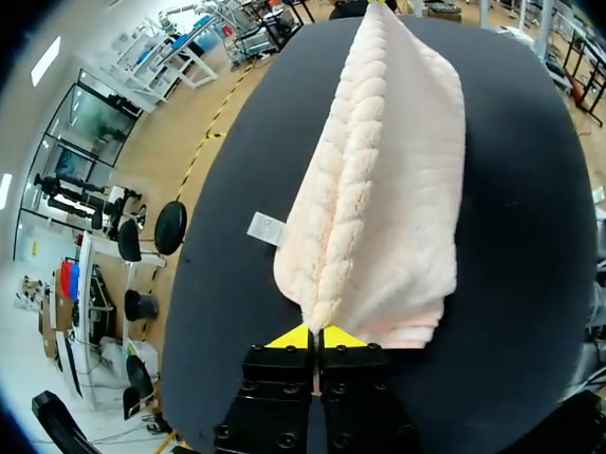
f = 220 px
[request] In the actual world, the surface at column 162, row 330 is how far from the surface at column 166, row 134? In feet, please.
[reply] 7.1 feet.
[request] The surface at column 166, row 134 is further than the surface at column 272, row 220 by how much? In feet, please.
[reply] 6.2 feet.
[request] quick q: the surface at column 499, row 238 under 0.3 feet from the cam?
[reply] No.
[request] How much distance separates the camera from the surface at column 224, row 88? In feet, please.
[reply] 6.3 feet.
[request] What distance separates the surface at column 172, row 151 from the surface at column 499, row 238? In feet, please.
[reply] 8.2 feet.
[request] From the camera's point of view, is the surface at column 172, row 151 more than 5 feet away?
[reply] Yes.
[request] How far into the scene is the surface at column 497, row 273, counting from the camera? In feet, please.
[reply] 0.6 feet.
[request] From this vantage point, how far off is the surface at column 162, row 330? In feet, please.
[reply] 4.3 feet.
